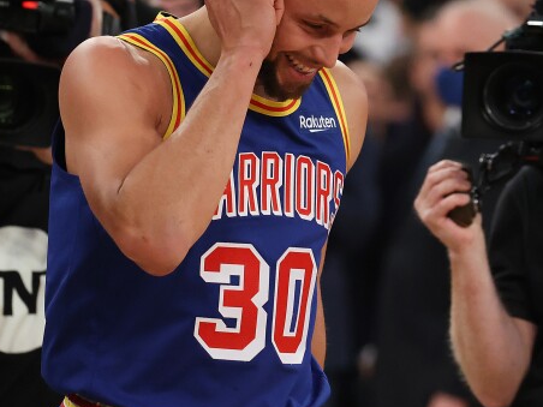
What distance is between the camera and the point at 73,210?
20.9 feet

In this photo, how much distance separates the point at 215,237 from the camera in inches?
245

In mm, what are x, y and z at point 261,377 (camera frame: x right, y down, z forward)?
(-18, 314, 6276)

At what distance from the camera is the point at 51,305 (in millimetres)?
6444

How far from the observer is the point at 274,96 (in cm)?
644

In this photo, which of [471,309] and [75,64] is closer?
[75,64]

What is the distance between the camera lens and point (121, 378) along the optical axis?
245 inches

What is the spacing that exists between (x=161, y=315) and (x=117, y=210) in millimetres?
373

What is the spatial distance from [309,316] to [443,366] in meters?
5.23

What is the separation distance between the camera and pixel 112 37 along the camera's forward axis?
6319 mm

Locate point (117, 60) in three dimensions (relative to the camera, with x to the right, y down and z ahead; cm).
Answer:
(-27, -25, 619)

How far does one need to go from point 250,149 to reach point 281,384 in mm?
433

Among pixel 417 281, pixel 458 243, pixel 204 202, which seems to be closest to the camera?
pixel 204 202

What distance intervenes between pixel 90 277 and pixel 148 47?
433 millimetres

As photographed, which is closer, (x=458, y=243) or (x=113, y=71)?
(x=113, y=71)

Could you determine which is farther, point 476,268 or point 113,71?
point 476,268

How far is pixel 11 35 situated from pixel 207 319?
75.6 inches

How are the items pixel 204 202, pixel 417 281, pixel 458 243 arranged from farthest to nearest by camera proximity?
1. pixel 417 281
2. pixel 458 243
3. pixel 204 202

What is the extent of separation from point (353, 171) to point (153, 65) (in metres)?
6.77

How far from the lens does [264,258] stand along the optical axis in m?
6.29

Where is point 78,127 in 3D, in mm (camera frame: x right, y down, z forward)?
(-339, -133, 6118)

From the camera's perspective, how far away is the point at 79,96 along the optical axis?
6122 millimetres

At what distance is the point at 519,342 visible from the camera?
24.5ft
